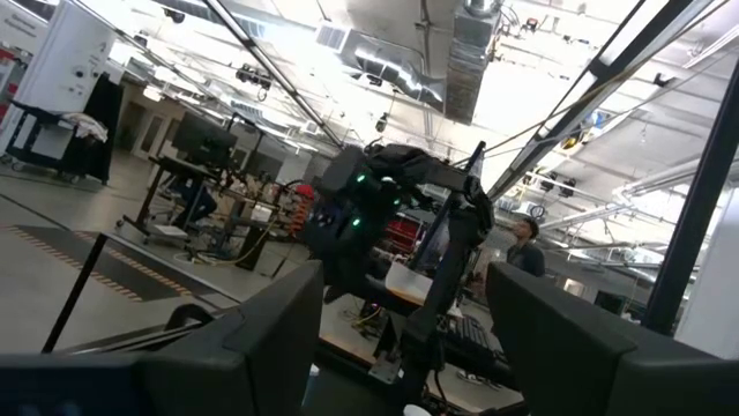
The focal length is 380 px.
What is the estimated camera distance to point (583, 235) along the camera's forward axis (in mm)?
4533

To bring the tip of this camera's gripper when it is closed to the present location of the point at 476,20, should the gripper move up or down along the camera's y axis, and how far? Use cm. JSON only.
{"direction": "up", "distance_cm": 126.4}

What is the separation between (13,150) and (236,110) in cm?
232.2

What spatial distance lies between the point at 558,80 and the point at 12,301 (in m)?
3.81

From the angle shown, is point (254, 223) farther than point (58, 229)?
Yes

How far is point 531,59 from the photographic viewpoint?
2.98 m

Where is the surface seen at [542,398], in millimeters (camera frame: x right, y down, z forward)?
(35, 39, 77)

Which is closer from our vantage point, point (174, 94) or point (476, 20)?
point (476, 20)

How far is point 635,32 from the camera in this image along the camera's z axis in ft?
6.62

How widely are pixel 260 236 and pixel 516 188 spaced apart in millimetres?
3222

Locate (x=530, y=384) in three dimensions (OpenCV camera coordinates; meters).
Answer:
(0.035, 0.038, 0.082)

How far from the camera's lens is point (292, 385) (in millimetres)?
78

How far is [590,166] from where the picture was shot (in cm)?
442.3

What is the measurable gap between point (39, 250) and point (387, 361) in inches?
109.94

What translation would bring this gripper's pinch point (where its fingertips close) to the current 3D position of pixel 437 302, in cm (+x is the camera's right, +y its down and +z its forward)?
(11.3, 15.5, 60.9)

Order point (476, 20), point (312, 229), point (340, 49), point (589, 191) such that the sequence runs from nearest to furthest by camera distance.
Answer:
point (312, 229)
point (476, 20)
point (340, 49)
point (589, 191)

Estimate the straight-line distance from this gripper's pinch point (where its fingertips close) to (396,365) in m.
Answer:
0.73

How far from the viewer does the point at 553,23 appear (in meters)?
2.58

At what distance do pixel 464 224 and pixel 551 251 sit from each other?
14.715ft

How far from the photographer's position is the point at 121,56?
4.79 metres

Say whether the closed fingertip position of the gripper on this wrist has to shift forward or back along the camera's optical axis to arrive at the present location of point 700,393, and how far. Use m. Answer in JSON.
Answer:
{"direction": "back", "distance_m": 0.065}

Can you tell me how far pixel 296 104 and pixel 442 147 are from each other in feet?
6.50

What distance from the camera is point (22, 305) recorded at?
1.84 m

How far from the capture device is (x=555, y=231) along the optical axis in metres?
4.65

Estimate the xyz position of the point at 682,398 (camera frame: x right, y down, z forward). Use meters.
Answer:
(0.039, 0.023, 0.046)

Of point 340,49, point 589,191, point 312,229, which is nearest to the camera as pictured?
point 312,229

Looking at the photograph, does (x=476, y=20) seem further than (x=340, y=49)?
No
